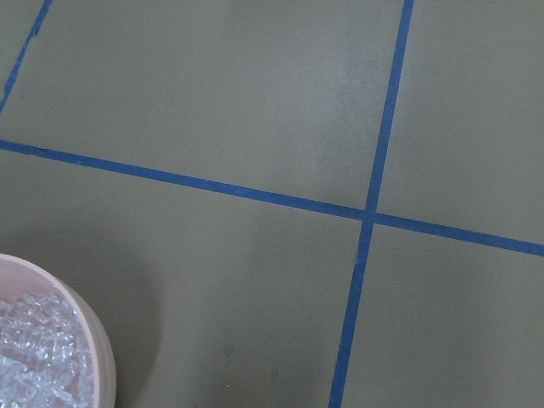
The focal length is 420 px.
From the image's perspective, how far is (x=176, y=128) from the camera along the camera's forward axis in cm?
43.1

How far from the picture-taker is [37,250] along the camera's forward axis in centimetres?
40.7

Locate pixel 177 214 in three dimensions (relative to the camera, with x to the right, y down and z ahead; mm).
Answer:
(-89, 10, 404)

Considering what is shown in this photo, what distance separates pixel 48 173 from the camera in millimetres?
430

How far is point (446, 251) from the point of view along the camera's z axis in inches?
14.59

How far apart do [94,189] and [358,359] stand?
294 millimetres

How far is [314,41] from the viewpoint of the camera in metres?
0.446

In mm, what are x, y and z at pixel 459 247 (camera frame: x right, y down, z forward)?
(164, 38, 370)

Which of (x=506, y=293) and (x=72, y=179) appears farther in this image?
(x=72, y=179)

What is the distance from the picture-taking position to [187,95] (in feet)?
1.449

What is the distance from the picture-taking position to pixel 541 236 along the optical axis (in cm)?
36.7

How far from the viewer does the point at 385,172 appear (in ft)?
1.303

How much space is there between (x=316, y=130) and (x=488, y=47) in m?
0.195

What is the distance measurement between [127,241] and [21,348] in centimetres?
12.0

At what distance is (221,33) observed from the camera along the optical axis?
0.460m

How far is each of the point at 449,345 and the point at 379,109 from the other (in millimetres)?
224

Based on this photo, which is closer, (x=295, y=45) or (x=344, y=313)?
(x=344, y=313)

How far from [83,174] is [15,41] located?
0.194m

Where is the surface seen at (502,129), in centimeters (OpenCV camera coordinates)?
(21.7, -7.1, 39.9)

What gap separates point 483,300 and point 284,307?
0.554 ft

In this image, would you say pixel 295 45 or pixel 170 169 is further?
pixel 295 45
